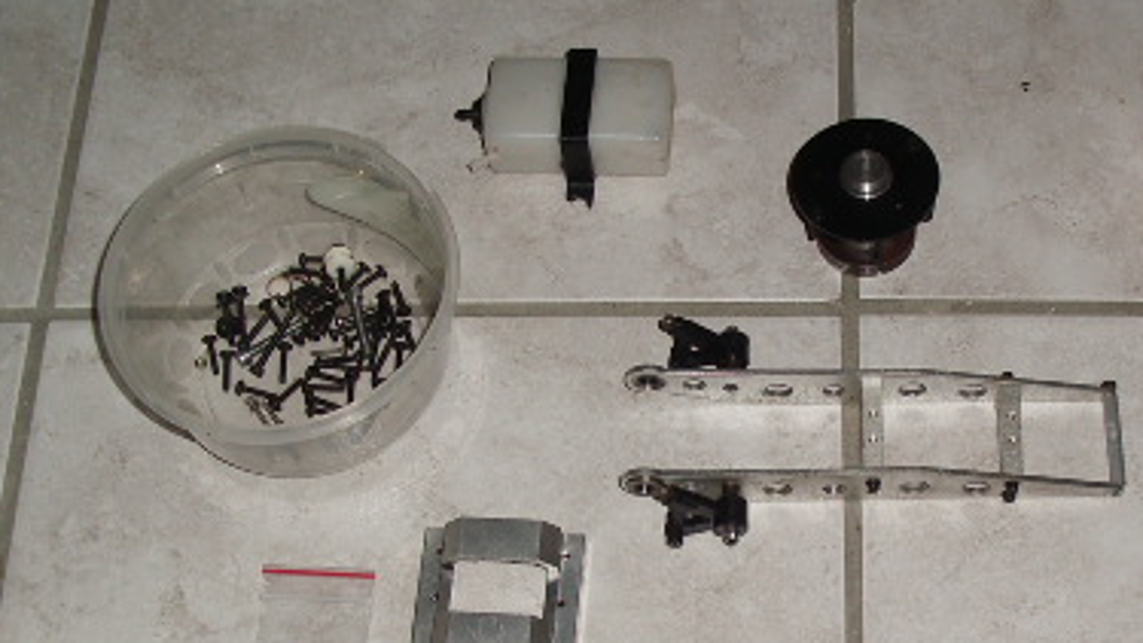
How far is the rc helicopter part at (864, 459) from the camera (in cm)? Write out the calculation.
Endpoints: (624, 385), (1120, 414)
Physical span ≈ 17.9 cm
Span in pixels = √((1120 − 624)² + (414 − 385)²) = 497 px
Focal length ≈ 2020 px
Distance from the camera = focal length × physical span ÷ span in pixels = 2020 × 17.9 ÷ 497 = 72.8 cm
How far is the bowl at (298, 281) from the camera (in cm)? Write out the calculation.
Endpoints: (92, 301), (456, 301)
Physical span ≈ 13.3 cm
Span in pixels = 456 − 92 = 364 px
Distance from the camera = focal length × physical span ÷ span in pixels = 2020 × 13.3 ÷ 364 = 73.8 cm
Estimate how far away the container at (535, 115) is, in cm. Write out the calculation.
Endpoints: (478, 110), (674, 118)
Physical span ≈ 7.6 cm
Span in pixels = √((674 − 478)² + (118 − 110)²) = 196 px
Distance from the camera = focal length × physical span ÷ span in pixels = 2020 × 7.6 ÷ 196 = 78.3 cm
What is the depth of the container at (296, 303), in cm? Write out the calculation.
Endpoints: (91, 303), (456, 303)
Physical span ≈ 13.3 cm
Span in pixels = 456 − 91 = 365 px
Distance from the camera = focal length × physical span ÷ span in pixels = 2020 × 13.3 ÷ 365 = 73.6 cm
